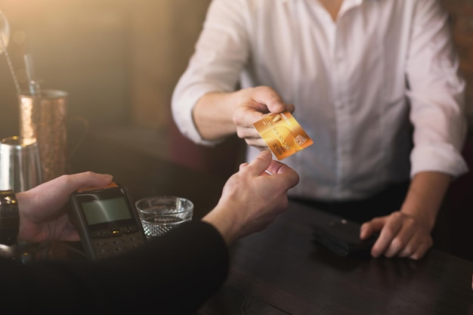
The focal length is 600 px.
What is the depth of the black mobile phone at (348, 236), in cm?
117.9
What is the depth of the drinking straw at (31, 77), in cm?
127.2
